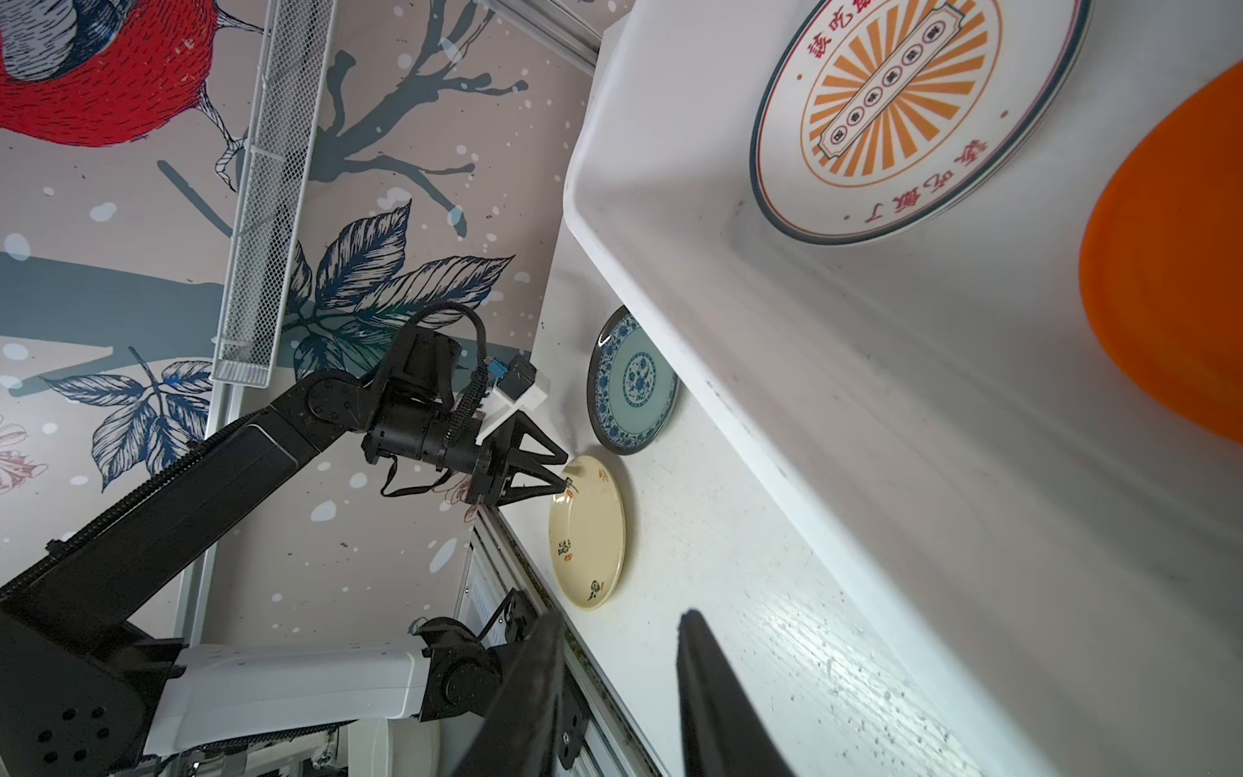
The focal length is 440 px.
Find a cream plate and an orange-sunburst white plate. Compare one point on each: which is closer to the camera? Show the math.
Cream plate: pixel (589, 513), depth ≈ 50.3 cm
Orange-sunburst white plate: pixel (908, 92), depth ≈ 25.9 cm
Compare the depths: 25.9 < 50.3
Answer: orange-sunburst white plate
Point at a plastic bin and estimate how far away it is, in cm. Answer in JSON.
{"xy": [1020, 513], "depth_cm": 20.2}
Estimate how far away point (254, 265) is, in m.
0.515
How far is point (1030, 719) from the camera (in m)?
0.101
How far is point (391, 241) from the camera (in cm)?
61.9
